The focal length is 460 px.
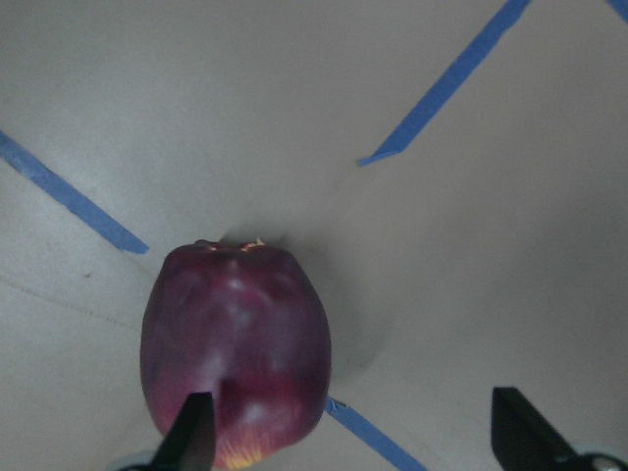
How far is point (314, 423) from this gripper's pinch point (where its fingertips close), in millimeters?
24

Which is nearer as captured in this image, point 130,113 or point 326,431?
point 130,113

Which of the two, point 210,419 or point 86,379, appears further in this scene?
point 86,379

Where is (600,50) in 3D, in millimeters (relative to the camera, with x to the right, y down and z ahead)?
(134, -87, 213)

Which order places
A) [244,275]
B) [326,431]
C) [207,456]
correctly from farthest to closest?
[326,431] → [244,275] → [207,456]

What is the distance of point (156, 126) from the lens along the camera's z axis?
20.9 centimetres

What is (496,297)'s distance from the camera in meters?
0.228

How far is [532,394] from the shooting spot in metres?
0.237

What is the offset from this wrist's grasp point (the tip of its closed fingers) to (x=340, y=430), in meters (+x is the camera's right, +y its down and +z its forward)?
(0.000, 0.042, 0.073)

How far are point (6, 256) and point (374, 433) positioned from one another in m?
0.199

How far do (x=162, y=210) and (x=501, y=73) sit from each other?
171 millimetres

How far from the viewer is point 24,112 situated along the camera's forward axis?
20.5 cm

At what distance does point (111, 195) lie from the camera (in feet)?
0.695

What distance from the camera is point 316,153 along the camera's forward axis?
214 mm

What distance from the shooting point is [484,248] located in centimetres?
22.4

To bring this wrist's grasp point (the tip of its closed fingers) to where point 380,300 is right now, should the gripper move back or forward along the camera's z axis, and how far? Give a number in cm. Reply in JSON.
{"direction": "forward", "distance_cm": 6.5}

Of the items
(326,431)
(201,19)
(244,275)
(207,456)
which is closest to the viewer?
(207,456)

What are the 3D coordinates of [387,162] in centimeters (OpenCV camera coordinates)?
(3.4, -3.5, 21.6)

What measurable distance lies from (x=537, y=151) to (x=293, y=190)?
11.8 cm

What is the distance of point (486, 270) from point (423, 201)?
0.047m

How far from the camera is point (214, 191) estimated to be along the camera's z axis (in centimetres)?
21.4

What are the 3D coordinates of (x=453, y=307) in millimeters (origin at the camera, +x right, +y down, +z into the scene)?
(69, 36, 228)

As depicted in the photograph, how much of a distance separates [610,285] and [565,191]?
5.5cm

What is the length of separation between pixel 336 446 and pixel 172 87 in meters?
0.193

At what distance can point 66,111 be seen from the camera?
206 mm

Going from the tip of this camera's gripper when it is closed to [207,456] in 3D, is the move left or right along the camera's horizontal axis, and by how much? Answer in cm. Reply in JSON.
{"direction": "left", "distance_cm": 4.4}

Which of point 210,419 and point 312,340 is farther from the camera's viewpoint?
point 312,340
